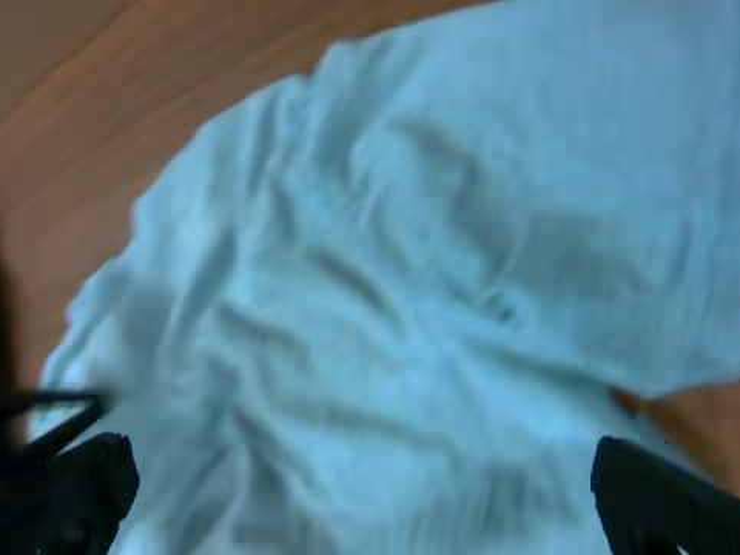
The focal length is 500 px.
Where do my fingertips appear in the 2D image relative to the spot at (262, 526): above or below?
above
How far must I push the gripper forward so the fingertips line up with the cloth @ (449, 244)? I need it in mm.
153
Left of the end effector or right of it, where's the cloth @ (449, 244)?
right
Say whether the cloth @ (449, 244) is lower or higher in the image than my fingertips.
higher
